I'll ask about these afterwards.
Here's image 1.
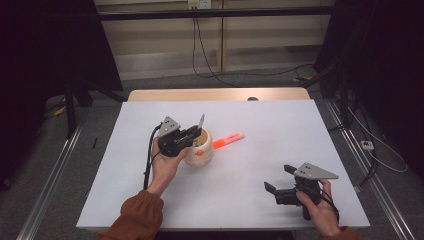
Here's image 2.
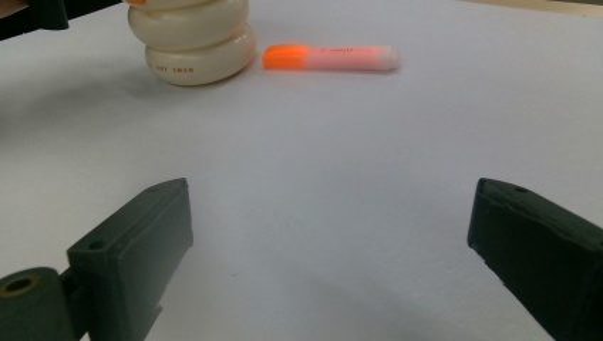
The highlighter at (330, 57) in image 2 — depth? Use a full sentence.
The estimated depth of the highlighter at (330, 57) in image 2 from the camera is 26.5 cm.
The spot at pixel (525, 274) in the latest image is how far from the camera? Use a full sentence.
The range from the camera to the spot at pixel (525, 274) in the latest image is 7.1 cm.
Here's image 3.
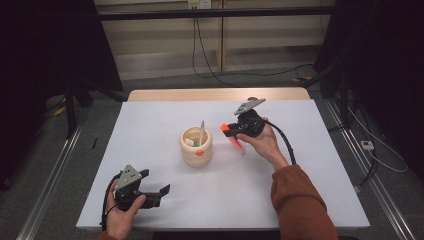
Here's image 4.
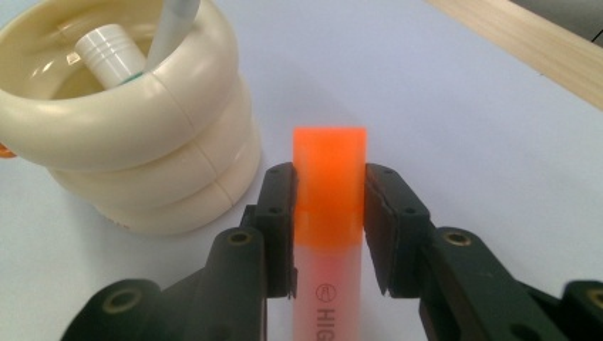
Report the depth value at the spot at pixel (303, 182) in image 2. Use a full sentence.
The depth of the spot at pixel (303, 182) in image 2 is 18.2 cm.
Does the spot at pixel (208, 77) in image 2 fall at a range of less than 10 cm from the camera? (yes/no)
No
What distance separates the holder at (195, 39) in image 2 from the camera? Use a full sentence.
The distance from the camera to the holder at (195, 39) in image 2 is 24.1 cm.
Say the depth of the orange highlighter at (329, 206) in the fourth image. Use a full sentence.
The orange highlighter at (329, 206) in the fourth image has a depth from the camera of 9.2 cm.
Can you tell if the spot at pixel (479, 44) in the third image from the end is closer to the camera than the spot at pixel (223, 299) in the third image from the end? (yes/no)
No
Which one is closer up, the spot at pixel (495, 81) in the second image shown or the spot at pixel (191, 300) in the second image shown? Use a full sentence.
Of the spot at pixel (495, 81) in the second image shown and the spot at pixel (191, 300) in the second image shown, the camera is closer to the spot at pixel (191, 300) in the second image shown.
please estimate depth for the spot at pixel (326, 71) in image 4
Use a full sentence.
The spot at pixel (326, 71) in image 4 has a depth from the camera of 24.4 cm.
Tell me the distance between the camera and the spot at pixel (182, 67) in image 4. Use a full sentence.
Along the camera's viewing axis, the spot at pixel (182, 67) in image 4 is 10.9 cm out.
